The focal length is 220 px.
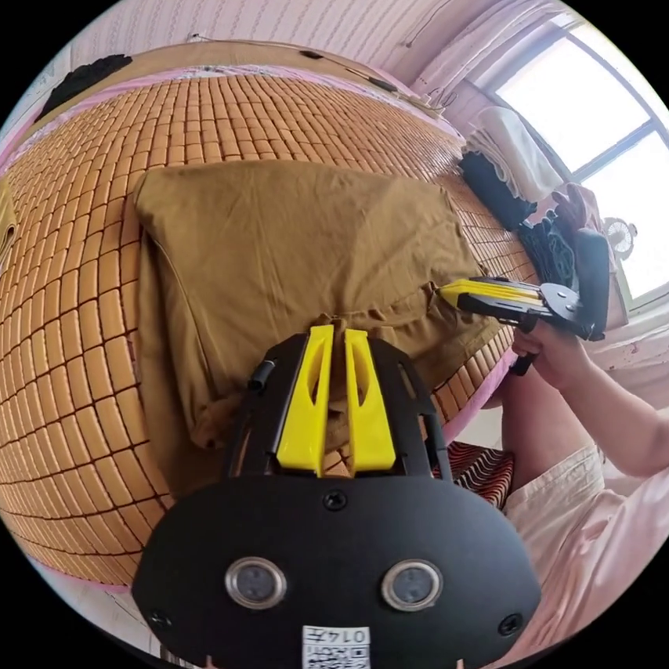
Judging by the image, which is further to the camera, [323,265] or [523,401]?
[523,401]

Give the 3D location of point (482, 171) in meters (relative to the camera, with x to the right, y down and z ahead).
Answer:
(0.430, -0.474, 0.444)

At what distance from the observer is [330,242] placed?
0.218 m

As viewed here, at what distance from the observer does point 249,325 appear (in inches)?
6.66

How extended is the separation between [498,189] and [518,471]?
70.8cm

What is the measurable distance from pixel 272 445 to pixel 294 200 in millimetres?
237

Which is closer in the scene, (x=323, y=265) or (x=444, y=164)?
(x=323, y=265)

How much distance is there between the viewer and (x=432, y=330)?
23.5 cm

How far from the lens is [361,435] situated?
0.068 m

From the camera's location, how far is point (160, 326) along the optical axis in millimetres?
139

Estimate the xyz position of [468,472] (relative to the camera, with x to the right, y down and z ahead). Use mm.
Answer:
(242, 255, 312)

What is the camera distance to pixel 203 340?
0.498 ft

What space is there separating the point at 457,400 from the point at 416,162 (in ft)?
1.633

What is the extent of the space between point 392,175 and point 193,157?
12.72 inches

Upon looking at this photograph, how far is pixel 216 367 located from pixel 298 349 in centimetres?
8.7

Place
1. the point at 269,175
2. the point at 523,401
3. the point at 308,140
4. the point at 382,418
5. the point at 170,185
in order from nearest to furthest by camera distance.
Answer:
1. the point at 382,418
2. the point at 170,185
3. the point at 269,175
4. the point at 308,140
5. the point at 523,401

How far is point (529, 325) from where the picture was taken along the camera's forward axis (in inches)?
7.04

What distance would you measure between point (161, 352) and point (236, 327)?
6.2 cm

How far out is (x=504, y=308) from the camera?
0.600 ft

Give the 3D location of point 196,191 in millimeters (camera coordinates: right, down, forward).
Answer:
(-142, -143, 170)

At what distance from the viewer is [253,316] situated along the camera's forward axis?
17.2 cm

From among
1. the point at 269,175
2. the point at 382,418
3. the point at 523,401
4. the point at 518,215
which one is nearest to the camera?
the point at 382,418

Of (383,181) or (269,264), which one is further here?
(383,181)
